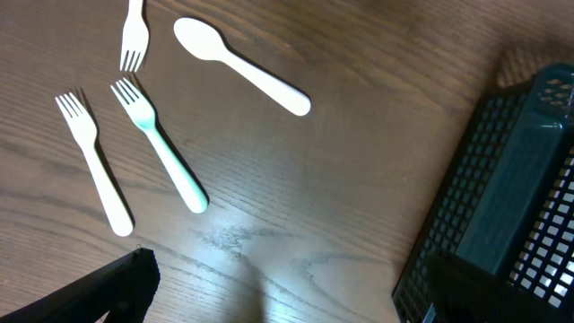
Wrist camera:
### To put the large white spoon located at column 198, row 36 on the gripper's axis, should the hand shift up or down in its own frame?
Up.

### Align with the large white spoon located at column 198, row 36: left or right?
Left.

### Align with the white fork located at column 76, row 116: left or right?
Left.

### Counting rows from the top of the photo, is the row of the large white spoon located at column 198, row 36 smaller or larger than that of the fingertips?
Smaller.

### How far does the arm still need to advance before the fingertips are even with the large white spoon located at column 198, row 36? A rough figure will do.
26 centimetres.

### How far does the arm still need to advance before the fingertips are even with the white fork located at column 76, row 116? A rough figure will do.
23 centimetres.

